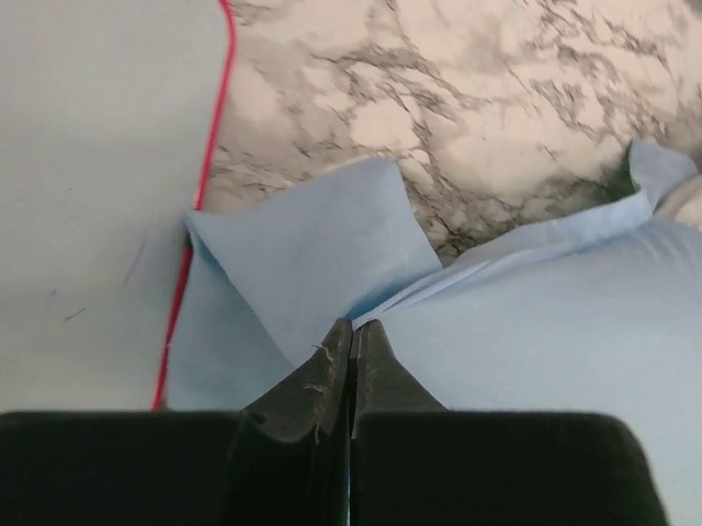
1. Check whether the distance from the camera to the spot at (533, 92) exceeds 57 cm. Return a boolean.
False
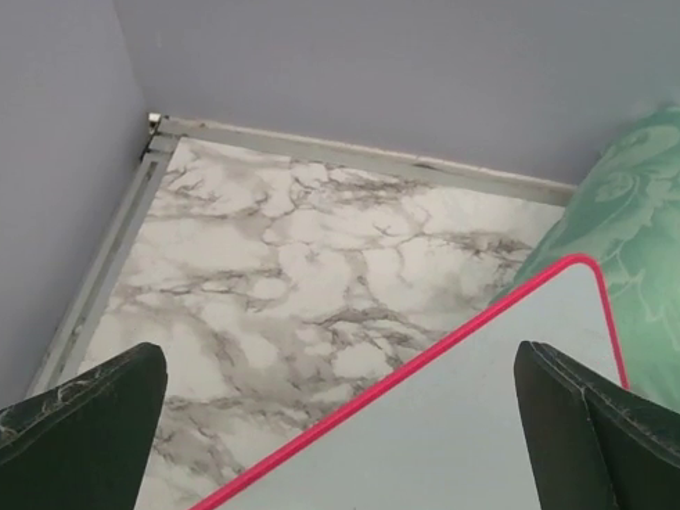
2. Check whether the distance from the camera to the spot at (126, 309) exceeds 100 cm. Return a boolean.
False
